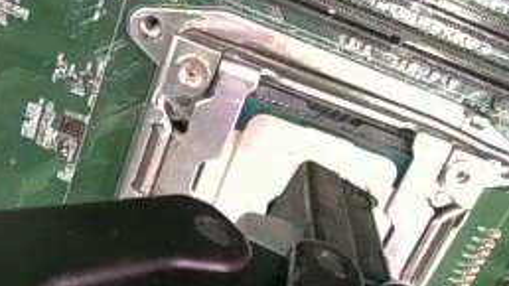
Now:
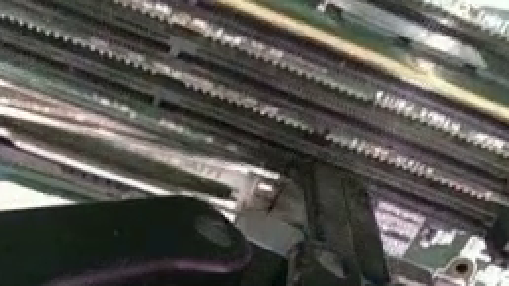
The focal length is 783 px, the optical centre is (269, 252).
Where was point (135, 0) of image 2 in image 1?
out of view
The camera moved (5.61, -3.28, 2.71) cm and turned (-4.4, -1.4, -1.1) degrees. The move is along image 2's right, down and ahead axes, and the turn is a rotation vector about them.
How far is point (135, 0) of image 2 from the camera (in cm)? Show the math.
In image 1: out of view, so can't triangulate
Depth by eye ≈ 13.8 cm
